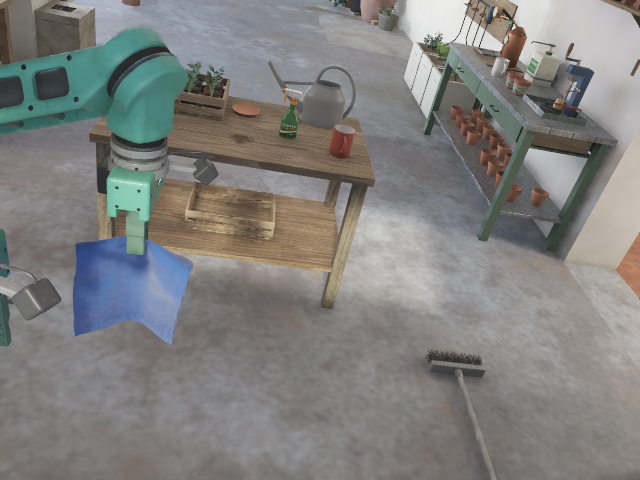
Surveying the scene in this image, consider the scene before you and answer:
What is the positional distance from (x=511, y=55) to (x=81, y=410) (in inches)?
153.67

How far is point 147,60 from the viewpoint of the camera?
0.556 meters

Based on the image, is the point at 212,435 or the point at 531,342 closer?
the point at 212,435

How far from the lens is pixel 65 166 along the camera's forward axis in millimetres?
3426

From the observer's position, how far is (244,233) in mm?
2735

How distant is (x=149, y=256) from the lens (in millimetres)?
723

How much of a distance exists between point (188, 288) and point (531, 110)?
240.9 centimetres

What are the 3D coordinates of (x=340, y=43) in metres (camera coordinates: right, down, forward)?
(0.280, -2.686, 7.444)

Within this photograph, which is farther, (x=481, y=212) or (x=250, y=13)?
(x=250, y=13)

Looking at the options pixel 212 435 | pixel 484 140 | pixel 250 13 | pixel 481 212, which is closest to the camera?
pixel 212 435

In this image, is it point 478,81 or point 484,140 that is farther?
point 484,140

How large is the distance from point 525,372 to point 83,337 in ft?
6.838

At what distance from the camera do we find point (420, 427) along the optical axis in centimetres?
229.4

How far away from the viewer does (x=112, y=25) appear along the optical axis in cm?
605.8

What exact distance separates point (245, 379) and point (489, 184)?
7.978ft

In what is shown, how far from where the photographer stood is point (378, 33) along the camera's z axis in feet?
27.046

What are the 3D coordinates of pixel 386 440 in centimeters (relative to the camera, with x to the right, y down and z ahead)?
(26.9, 81.2, 220.4)

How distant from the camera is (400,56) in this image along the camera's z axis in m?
7.558

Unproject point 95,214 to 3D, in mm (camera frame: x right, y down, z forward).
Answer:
(-1266, -144, 3071)

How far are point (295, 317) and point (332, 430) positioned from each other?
2.167 ft

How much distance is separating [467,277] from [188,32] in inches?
188.71

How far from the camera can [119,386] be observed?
2.157 metres

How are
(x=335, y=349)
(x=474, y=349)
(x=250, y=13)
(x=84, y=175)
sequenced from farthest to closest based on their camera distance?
1. (x=250, y=13)
2. (x=84, y=175)
3. (x=474, y=349)
4. (x=335, y=349)
